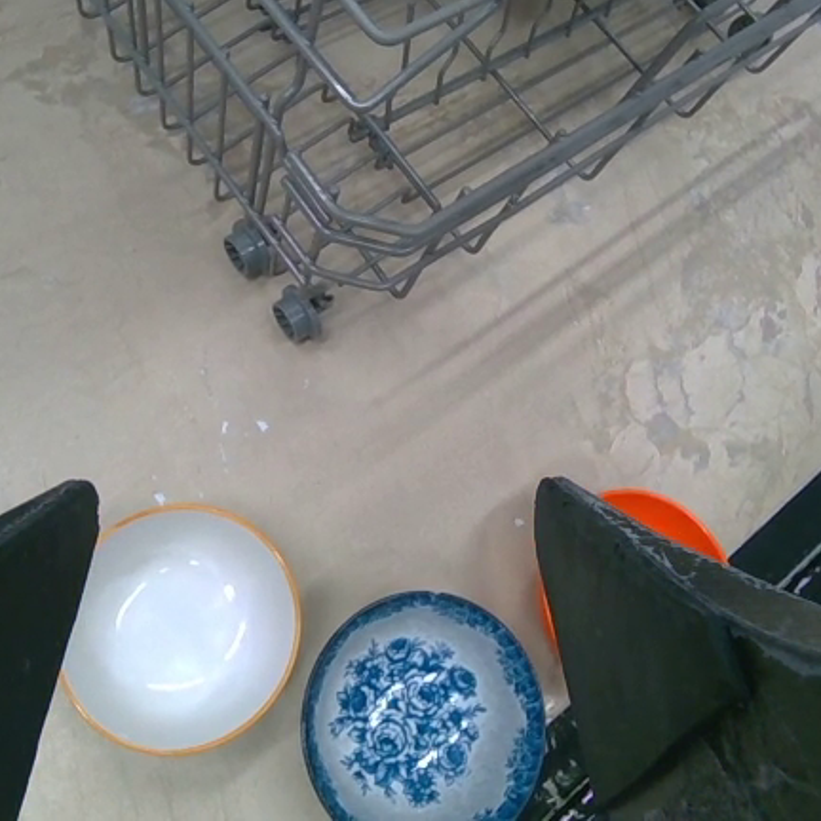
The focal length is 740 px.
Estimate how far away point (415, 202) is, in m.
0.51
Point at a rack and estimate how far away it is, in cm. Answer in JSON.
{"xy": [360, 69], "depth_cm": 53.6}
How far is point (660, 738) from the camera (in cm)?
8.9
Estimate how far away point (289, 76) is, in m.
0.52
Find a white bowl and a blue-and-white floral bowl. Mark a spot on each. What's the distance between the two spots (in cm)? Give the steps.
White bowl: pixel (183, 645), depth ≈ 37.4 cm
Blue-and-white floral bowl: pixel (424, 706), depth ≈ 39.3 cm
Offset across the image ≈ 13.1 cm
Depth offset = 39.3 − 37.4 = 1.9 cm
Straight-line distance = √(offset across the image² + depth offset²) = √(13.1² + 1.9²) = 13.2 cm
